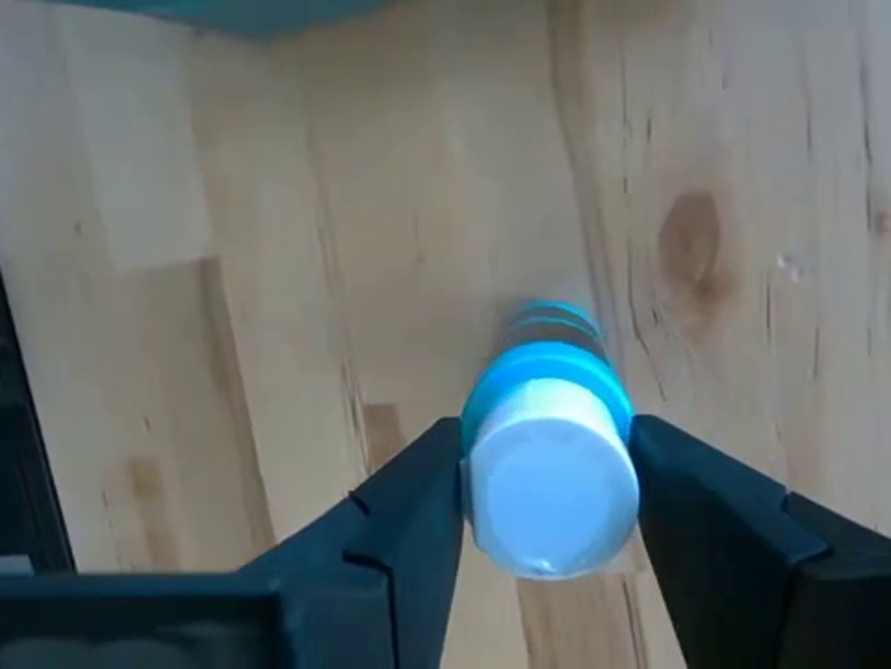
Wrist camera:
In this image, how far are the gripper's fingertips from the white cap (cm)? Tell me briefly.
2.3 centimeters, roughly.
